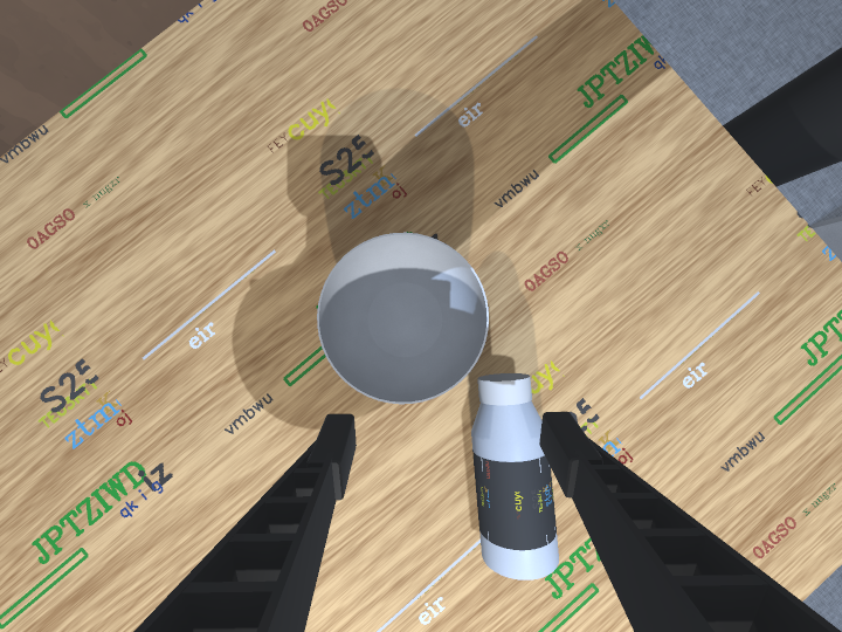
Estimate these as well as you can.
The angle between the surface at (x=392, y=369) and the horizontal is 45 deg.
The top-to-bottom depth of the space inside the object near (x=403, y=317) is 0.042 metres.
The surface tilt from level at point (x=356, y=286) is 53 deg.
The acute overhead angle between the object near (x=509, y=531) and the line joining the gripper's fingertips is 86 deg.
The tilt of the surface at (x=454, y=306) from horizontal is 45 deg.
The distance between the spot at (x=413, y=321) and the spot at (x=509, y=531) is 0.127 metres.
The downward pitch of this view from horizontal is 87 deg.
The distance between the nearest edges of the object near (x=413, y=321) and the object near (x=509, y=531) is 0.013 metres.
